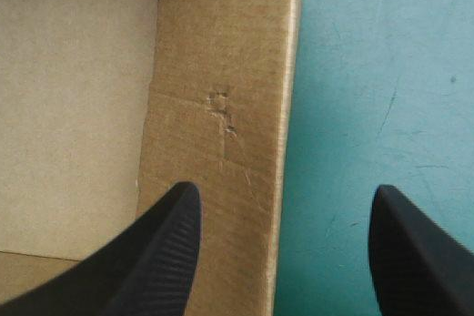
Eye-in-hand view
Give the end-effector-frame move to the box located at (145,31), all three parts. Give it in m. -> Left: 0.08 m; up: 0.01 m; forward: 0.16 m
